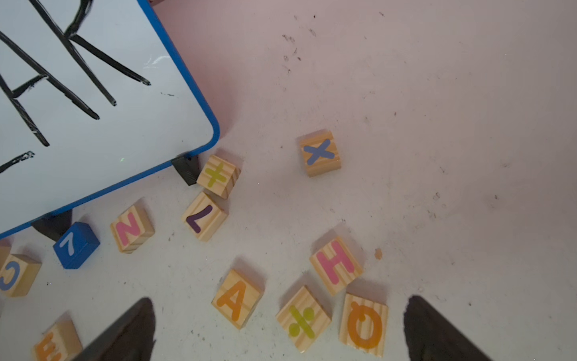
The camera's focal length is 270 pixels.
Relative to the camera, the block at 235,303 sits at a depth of 0.221 meters.
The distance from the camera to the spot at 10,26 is 0.173 meters.
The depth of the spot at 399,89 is 0.264 meters.
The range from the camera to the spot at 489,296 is 0.203 meters.
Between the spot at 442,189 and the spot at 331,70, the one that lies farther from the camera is the spot at 331,70.
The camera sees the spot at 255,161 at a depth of 0.269 meters.
